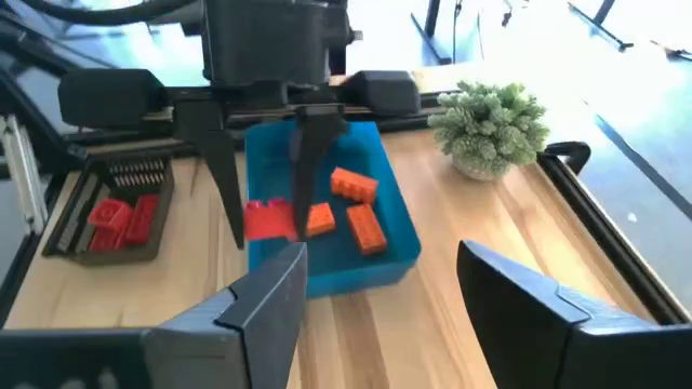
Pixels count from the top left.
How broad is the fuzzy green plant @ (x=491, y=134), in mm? Approximately 151 millimeters.
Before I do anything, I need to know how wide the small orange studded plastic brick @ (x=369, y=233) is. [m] Approximately 0.035 meters.
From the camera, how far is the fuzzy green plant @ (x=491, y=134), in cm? I'd say 45.0 centimeters.
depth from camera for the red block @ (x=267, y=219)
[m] Estimated at 0.225 meters.
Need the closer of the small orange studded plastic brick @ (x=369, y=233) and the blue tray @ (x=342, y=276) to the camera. That would be the blue tray.
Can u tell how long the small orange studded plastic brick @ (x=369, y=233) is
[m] close to 0.069 meters
